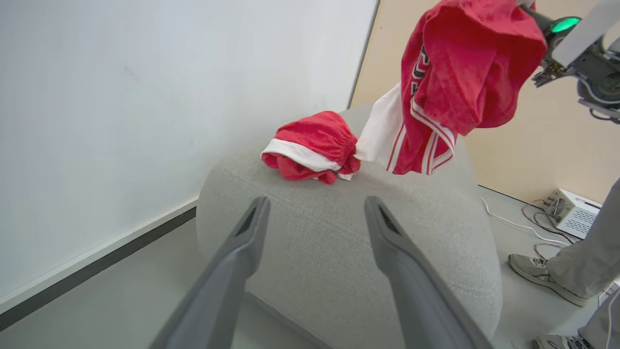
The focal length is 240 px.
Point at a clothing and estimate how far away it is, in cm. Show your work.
Pixel: (308, 150)
Edge pixels: (303, 118), (315, 178)
Apparent size = sqrt((315 - 303)^2 + (178 - 118)^2) = 61 px
Real size ≈ 10.6 cm
Distance = focal length * real size / apparent size = 240 * 10.6 / 61 = 41.7 cm
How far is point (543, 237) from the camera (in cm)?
109.5
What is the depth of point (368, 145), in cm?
37.1
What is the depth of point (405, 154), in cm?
33.1
